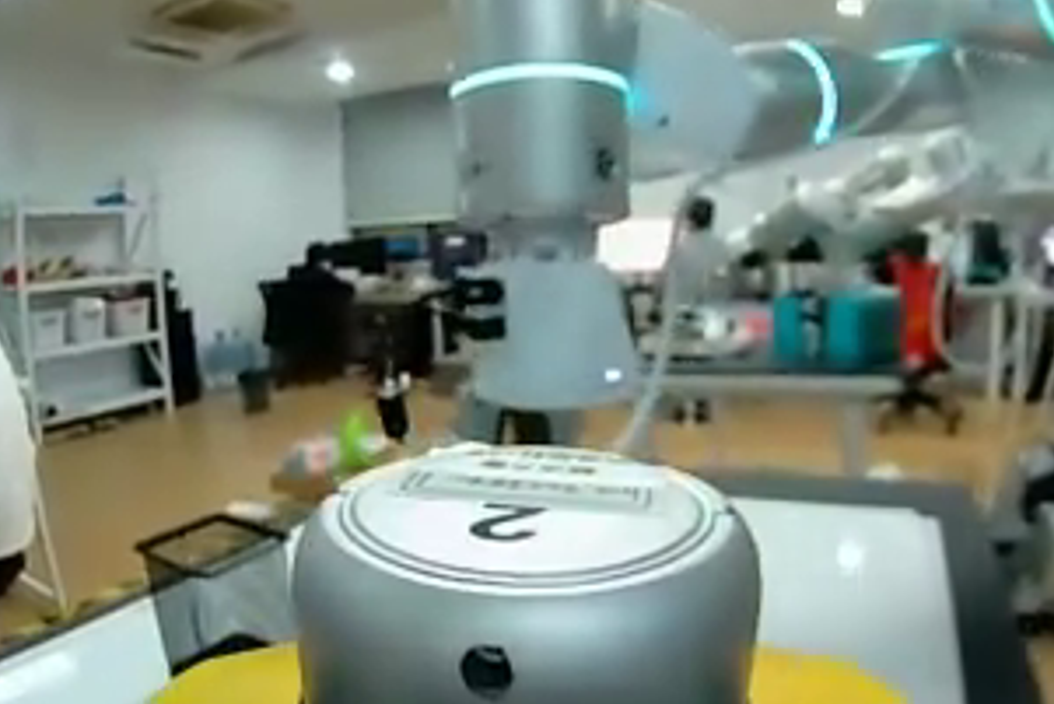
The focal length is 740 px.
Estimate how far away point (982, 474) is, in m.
2.838
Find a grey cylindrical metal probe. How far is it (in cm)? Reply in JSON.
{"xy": [527, 621], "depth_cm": 6.3}
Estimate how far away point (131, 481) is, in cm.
318.2
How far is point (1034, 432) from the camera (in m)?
3.352
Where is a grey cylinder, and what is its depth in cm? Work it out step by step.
Pixel: (541, 8)
Opposite edges: (463, 61), (628, 61)
Size in pixels = 628 - 463 = 165 px
Actual size ≈ 8.8 cm
Depth = focal length · actual size / size in pixels = 740 · 8.8 / 165 = 39.5 cm
